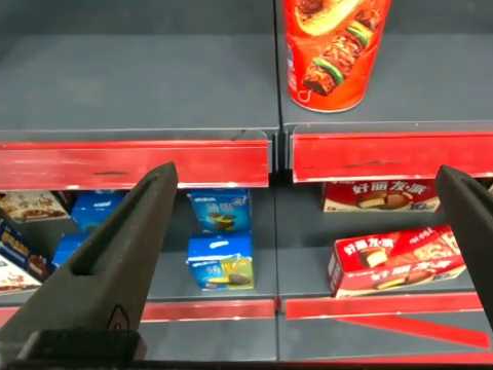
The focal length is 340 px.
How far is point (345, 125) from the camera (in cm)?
26.0
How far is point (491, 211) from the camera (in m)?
0.099
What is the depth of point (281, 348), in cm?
81.2
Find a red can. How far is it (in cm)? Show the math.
Location: (333, 51)
Edges: (289, 56), (375, 56)
Size in the image = 375 - 289 = 86 px
Real size ≈ 6.2 cm
Depth = focal length × real size / size in the image = 340 × 6.2 / 86 = 24.5 cm
